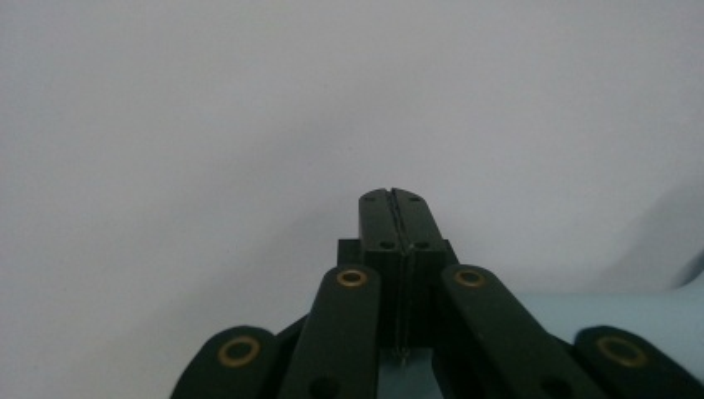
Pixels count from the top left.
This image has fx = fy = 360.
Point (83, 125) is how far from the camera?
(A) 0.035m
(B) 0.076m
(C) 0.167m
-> (C)
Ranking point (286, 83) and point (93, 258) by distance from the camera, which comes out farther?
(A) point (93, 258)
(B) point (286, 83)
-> (B)
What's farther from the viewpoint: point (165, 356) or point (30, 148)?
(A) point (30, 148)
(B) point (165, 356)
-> (A)
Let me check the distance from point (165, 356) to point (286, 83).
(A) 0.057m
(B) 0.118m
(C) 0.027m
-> (B)
